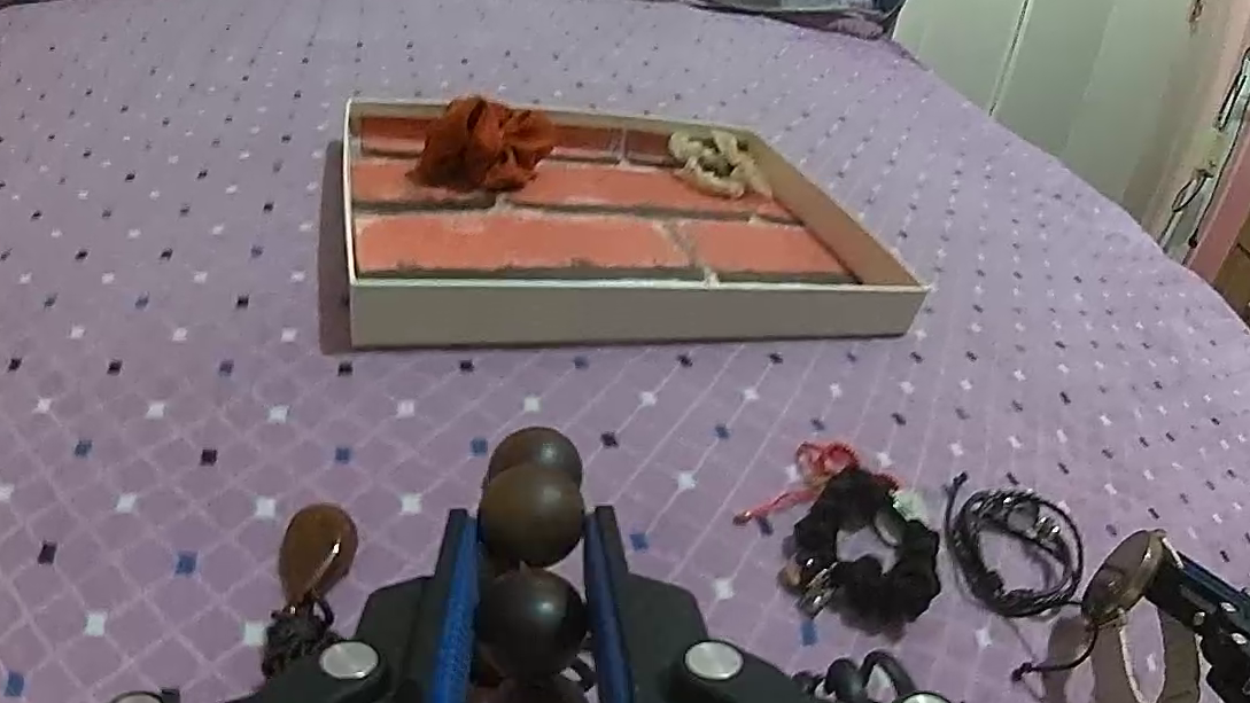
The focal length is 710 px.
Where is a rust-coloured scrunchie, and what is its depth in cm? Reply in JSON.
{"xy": [483, 143], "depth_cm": 42.8}
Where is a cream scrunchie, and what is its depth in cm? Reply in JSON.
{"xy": [711, 158], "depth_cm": 52.1}
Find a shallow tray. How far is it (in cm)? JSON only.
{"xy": [618, 311], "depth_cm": 32.7}
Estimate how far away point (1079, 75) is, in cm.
139.2
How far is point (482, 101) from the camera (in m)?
0.425
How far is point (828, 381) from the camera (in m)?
0.339
